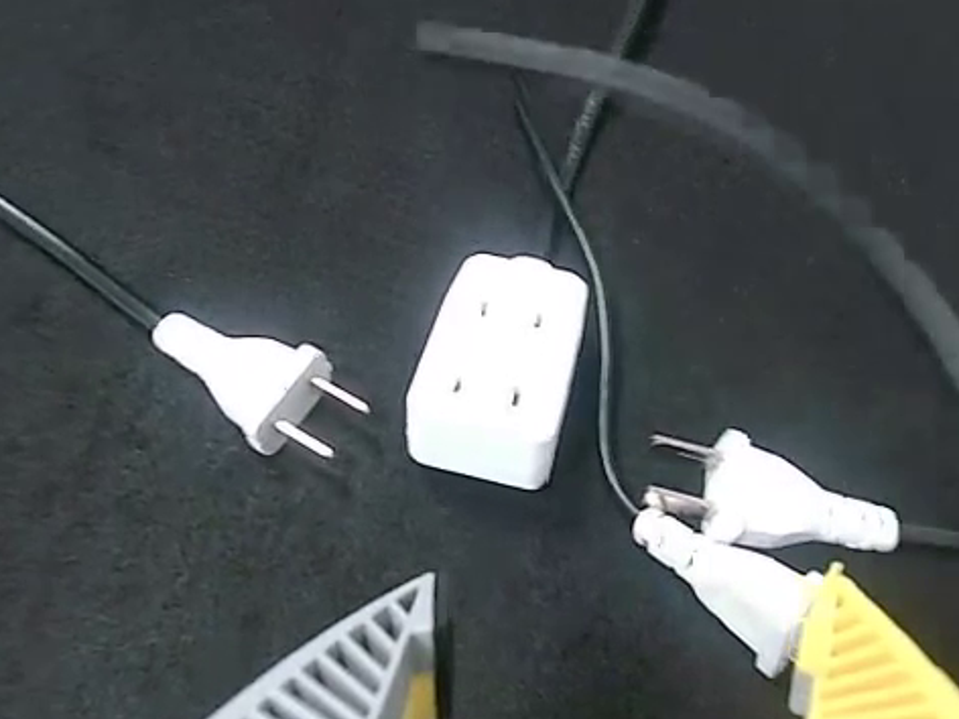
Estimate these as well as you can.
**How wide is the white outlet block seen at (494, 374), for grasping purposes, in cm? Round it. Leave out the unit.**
3

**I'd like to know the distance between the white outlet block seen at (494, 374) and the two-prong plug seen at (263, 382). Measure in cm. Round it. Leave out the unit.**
5

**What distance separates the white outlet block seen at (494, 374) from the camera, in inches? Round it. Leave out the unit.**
7

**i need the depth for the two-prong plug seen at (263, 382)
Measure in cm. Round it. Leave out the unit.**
19

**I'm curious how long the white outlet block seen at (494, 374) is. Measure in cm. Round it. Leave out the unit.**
5

